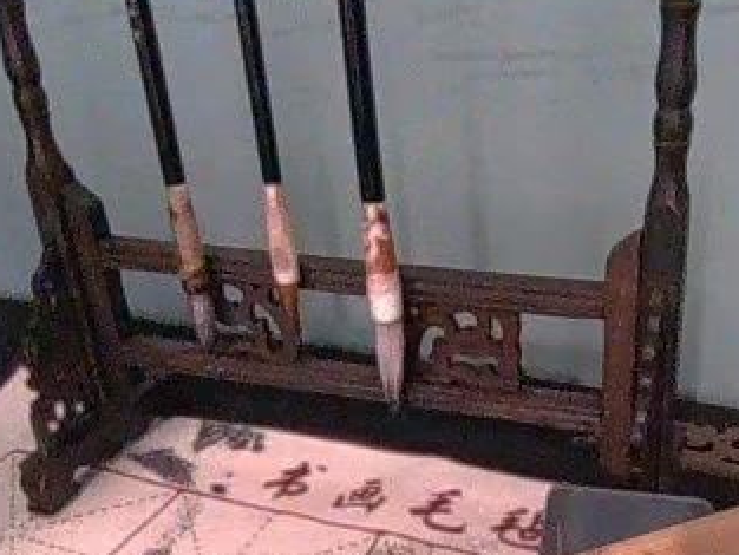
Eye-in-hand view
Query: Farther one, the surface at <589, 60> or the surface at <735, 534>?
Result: The surface at <589, 60>
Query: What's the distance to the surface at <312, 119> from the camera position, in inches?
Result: ~19.1in
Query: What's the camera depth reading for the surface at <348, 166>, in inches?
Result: ~19.2in
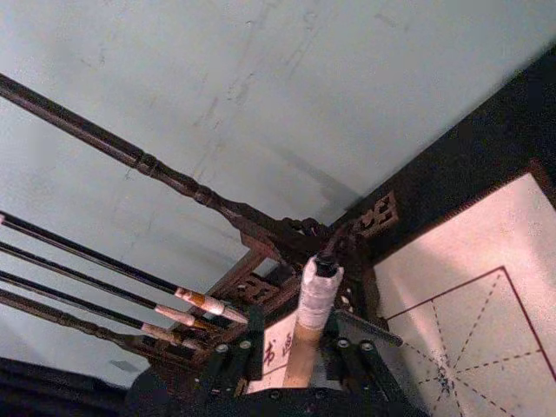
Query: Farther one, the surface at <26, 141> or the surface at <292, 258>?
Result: The surface at <26, 141>
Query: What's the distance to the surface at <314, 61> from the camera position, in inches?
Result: ~10.8in
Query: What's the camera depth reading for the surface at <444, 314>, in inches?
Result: ~8.7in
